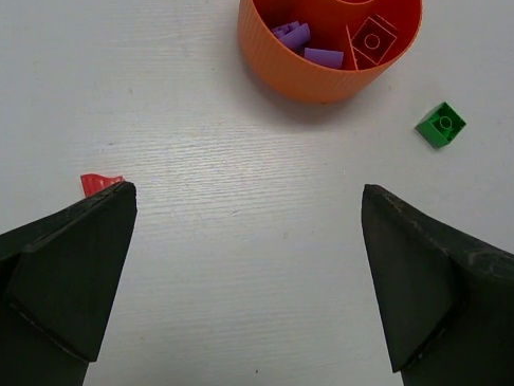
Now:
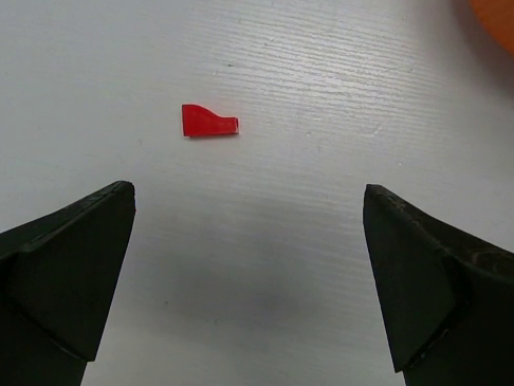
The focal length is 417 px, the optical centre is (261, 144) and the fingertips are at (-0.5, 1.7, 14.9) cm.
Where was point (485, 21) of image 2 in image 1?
[265, 80]
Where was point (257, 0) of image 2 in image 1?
[121, 97]
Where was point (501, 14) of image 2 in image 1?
[269, 73]
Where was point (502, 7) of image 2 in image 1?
[268, 70]
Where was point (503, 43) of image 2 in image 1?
[279, 91]
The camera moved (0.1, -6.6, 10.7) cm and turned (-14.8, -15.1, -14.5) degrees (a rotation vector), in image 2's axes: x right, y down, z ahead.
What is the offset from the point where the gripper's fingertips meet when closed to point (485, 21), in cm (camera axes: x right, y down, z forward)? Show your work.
In image 1: (265, 80)
Lens distortion: small
Corrected for the turn = (265, 80) rotated by (14.8, 15.1, 14.5) degrees = (415, -24)
Parallax in x = 415 - 485 = -70 px
Pixels from centre = 415 - 261 = 154 px
Depth = (focal length * move right - pixels from centre * move ahead) / parallax = (417 * 0.1 - 154 * 10.7) / (-70) = (41.7 - 1647.8) / (-70) = -1606.1 / (-70) = 22.9 cm
Right of the camera: about 12.4 cm
Down from the camera: about -6.9 cm
Offset = (right, down, depth) - fingertips = (12.4, -6.9, 22.9) - (-0.5, 1.7, 14.9) = (12.9, -8.6, 8.0) cm
Would the fingertips close on that exact spot? no
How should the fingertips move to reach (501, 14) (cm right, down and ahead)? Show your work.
In image 1: (269, 73)
Lens distortion: small
Corrected for the turn = (269, 73) rotated by (14.8, 15.1, 14.5) degrees = (422, -32)
Parallax in x = 422 - 501 = -79 px
Pixels from centre = 422 - 261 = 161 px
Depth = (focal length * move right - pixels from centre * move ahead) / parallax = (417 * 0.1 - 161 * 10.7) / (-79) = (41.7 - 1722.7) / (-79) = -1681 / (-79) = 21.3 cm
Right of the camera: about 12.4 cm
Down from the camera: about -6.8 cm
Offset = (right, down, depth) - fingertips = (12.4, -6.8, 21.3) - (-0.5, 1.7, 14.9) = (12.9, -8.5, 6.4) cm
Would the fingertips close on that exact spot? no
